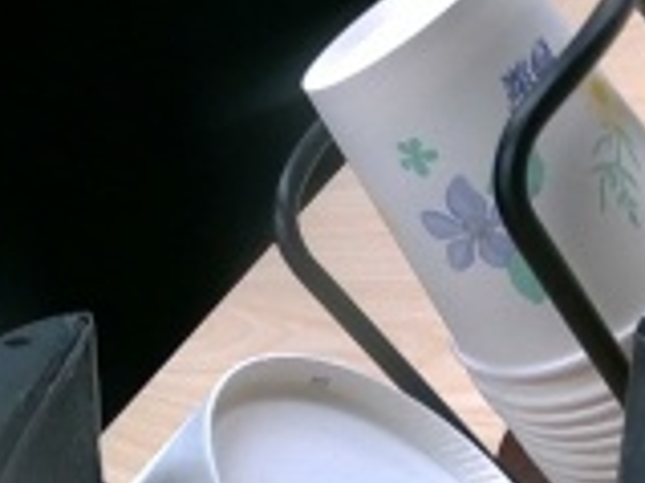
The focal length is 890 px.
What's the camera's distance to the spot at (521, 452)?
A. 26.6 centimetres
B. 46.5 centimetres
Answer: A.
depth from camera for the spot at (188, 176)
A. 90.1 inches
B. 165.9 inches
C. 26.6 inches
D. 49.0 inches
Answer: D.
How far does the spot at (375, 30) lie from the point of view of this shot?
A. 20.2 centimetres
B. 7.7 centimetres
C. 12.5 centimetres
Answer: A.
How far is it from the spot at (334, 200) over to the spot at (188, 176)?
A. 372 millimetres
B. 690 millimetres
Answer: B.
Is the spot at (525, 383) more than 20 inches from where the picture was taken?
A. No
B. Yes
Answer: A.
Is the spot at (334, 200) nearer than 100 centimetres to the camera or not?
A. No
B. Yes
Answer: B.
